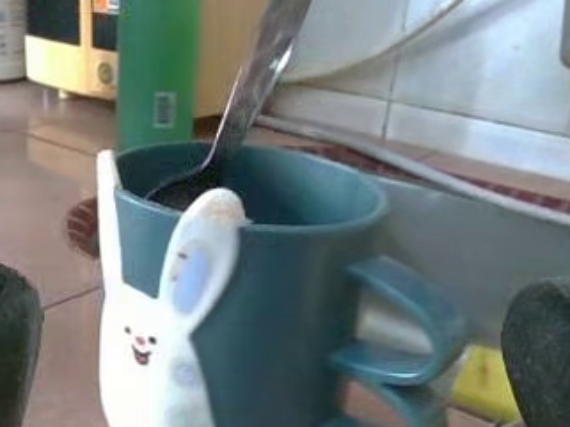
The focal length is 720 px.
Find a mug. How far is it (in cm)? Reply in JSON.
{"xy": [229, 351], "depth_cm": 18.0}
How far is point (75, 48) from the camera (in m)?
0.671
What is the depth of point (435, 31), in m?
0.641
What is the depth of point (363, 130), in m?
0.709
